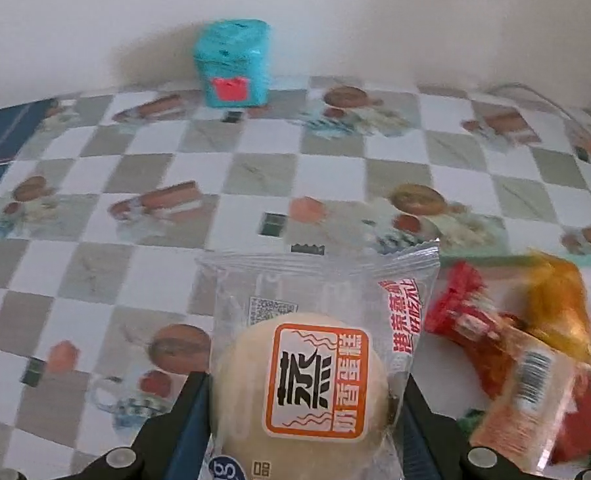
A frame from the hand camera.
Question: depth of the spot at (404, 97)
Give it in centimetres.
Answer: 46.0 centimetres

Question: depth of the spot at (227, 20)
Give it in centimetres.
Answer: 44.4 centimetres

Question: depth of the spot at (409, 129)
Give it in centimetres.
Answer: 43.0 centimetres

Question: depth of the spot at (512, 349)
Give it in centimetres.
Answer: 21.7 centimetres

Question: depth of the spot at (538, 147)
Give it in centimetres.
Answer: 41.4 centimetres

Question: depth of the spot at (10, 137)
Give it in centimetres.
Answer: 48.4 centimetres

